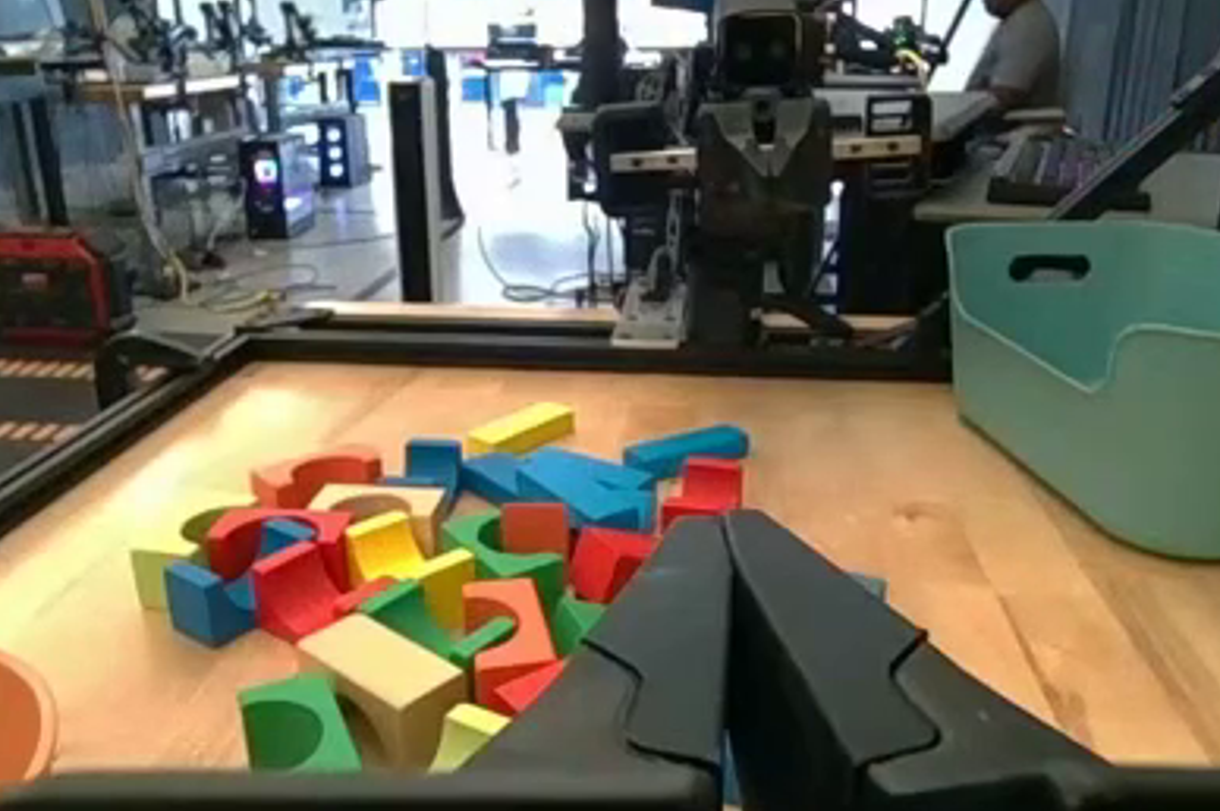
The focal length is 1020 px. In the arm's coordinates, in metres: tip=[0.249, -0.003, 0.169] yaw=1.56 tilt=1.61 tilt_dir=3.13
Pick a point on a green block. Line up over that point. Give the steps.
Green block: pixel (293, 730)
Spot straight below the gripper: below the image
Error right in the image: about -0.121 m
Error up in the image: about 0.193 m
Image right, in the arm's axes = (cos(yaw), sin(yaw)) = (cos(1.56), sin(1.56)) = (0.011, 1.000)
Image up, in the arm's axes = (-sin(yaw), cos(yaw)) = (-1.000, 0.011)
Move = error right * image right + error up * image up = -0.121 * (0.011, 1.000) + 0.193 * (-1.000, 0.011) = (-0.194, -0.119) m
New position = tip + move = (0.249, -0.003) + (-0.194, -0.119) = (0.055, -0.122) m
Length of the move = sqrt((-0.194)^2 + (-0.119)^2) = 0.228 m
Lined up to begin with (within 0.02 m)? 0.228 >= 0.02, so no
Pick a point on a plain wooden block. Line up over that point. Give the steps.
Plain wooden block: pixel (400, 683)
Spot straight below the gripper: below the image
Error right in the image: about -0.087 m
Error up in the image: about 0.206 m
Image right, in the arm's axes = (cos(yaw), sin(yaw)) = (cos(1.56), sin(1.56)) = (0.011, 1.000)
Image up, in the arm's axes = (-sin(yaw), cos(yaw)) = (-1.000, 0.011)
Move = error right * image right + error up * image up = -0.087 * (0.011, 1.000) + 0.206 * (-1.000, 0.011) = (-0.207, -0.085) m
New position = tip + move = (0.249, -0.003) + (-0.207, -0.085) = (0.042, -0.088) m
Length of the move = sqrt((-0.207)^2 + (-0.085)^2) = 0.224 m
Lined up to begin with (within 0.02 m)? 0.224 >= 0.02, so no
